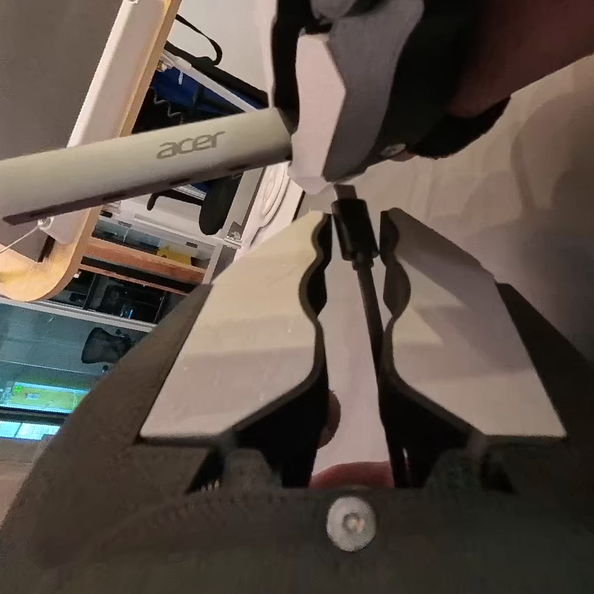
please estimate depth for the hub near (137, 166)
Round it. 0.14 metres
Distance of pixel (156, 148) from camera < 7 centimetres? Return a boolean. False
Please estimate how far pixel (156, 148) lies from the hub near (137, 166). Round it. 0.01 metres
